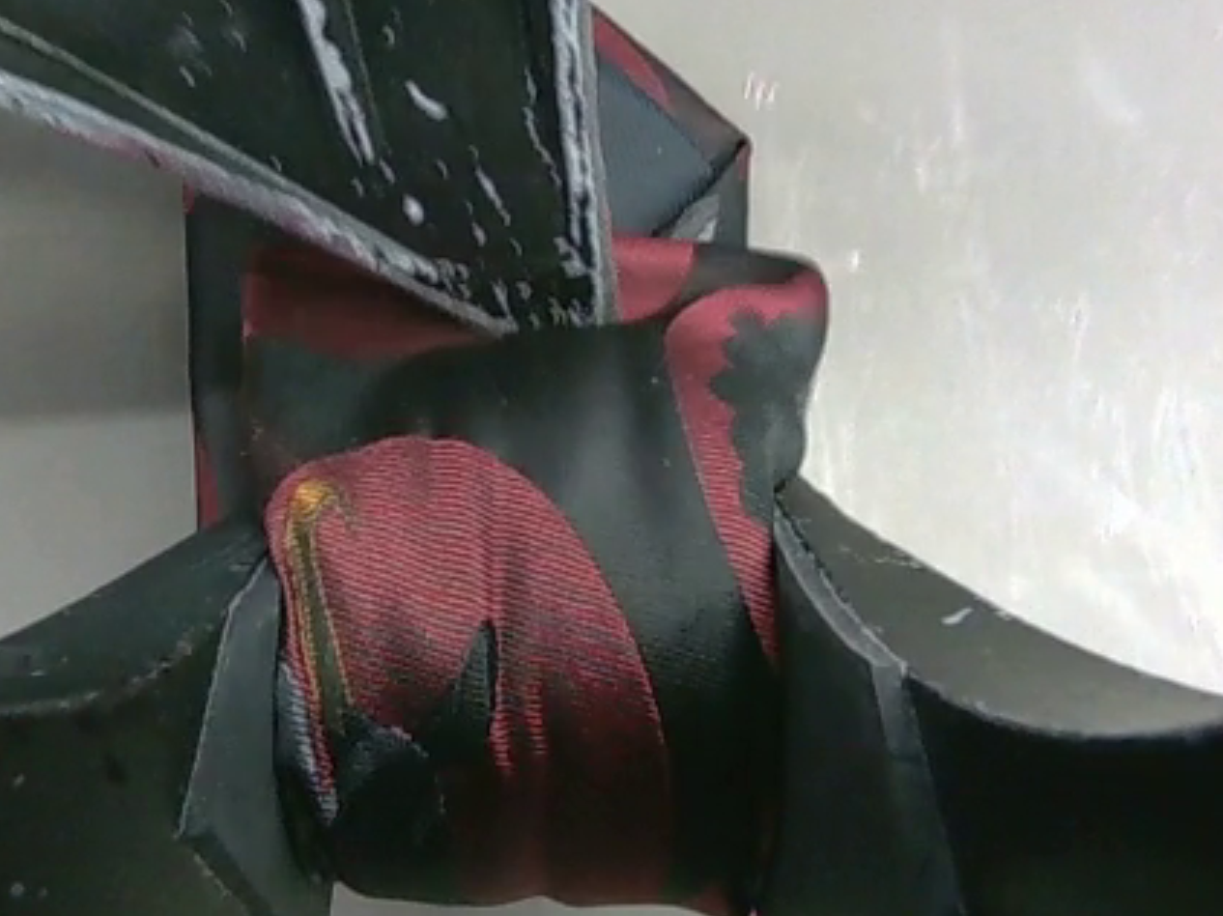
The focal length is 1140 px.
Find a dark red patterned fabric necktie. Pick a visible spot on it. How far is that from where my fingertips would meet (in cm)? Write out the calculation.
Where the fingertips would meet: pixel (540, 455), depth ~ 14.9 cm
Dark red patterned fabric necktie: pixel (523, 523), depth ~ 10.1 cm
Forward = object depth - fingertip depth = 10.1 - 14.9 = -4.8 cm
Right of the fingertips ~ -0.2 cm
Down from the fingertips ~ 0.0 cm
Total distance = sqrt(forward**2 + right**2 + down**2) = sqrt((-4.8)**2 + (-0.2)**2 + 0.0**2) = 4.8 cm
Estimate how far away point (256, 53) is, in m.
0.097
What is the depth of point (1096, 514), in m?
0.163
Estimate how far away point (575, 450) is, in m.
0.103
